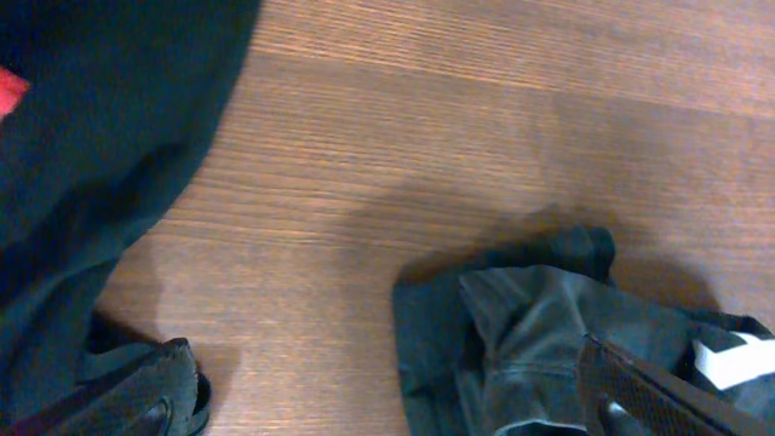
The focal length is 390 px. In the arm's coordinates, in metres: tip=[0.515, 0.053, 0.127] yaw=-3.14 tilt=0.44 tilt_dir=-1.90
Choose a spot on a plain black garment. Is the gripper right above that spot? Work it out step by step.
Plain black garment: at (127, 64)
Where the gripper would land: (350, 267)
Gap right in the image ~ -0.111 m
Gap up in the image ~ 0.103 m
Image right, in the arm's axes = (cos(yaw), sin(yaw)) = (cos(-3.14), sin(-3.14)) = (-1.000, -0.002)
Image up, in the arm's axes = (-sin(yaw), cos(yaw)) = (0.002, -1.000)
Move = gap right * image right + gap up * image up = -0.111 * (-1.000, -0.002) + 0.103 * (0.002, -1.000) = (0.111, -0.103) m
Target = tip + move = (0.515, 0.053) + (0.111, -0.103) = (0.626, -0.050) m
Distance to move = sqrt(0.111**2 + (-0.103)**2) = 0.151 m
Lined up (within 0.02 m)? 0.151 >= 0.02, so no
